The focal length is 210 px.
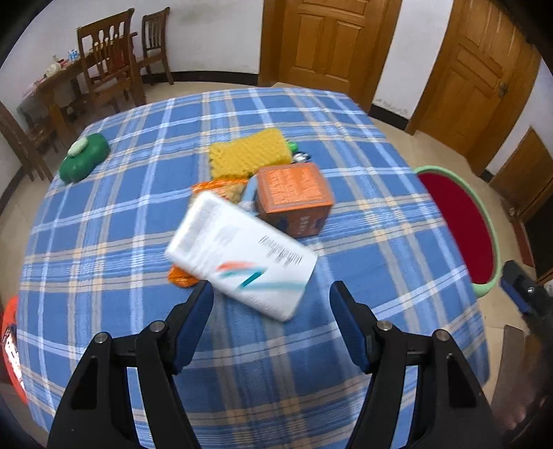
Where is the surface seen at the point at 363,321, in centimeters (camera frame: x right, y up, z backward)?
(3.7, -3.9, -7.8)

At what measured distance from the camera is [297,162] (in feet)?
0.702

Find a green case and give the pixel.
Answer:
(85, 157)

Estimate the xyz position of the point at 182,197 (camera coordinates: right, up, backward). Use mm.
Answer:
(-89, 31, -194)

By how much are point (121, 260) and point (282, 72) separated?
2064 mm

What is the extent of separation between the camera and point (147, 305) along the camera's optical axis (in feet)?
0.452

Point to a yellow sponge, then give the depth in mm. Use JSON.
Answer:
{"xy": [247, 155], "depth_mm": 201}

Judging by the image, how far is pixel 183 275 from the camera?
14.1 centimetres

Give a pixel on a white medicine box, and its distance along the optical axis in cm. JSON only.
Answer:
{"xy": [242, 256], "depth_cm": 13.0}

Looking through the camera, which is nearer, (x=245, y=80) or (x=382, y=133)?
(x=382, y=133)

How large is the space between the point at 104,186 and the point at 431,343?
323 mm

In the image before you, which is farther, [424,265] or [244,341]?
[424,265]

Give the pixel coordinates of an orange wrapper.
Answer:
(214, 187)

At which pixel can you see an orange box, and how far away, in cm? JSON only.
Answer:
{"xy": [293, 197], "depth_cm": 14.5}

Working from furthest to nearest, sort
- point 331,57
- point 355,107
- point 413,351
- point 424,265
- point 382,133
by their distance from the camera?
point 331,57, point 355,107, point 382,133, point 424,265, point 413,351

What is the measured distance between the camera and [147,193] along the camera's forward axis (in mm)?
194

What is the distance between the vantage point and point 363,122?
30.3 cm

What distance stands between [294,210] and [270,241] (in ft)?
0.086

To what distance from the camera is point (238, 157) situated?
20.1cm

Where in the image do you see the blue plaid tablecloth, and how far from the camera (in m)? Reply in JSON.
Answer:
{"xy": [104, 214], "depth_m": 0.177}

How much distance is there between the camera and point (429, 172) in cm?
30.4

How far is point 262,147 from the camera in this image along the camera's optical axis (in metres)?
0.201

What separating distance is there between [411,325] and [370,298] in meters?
0.048
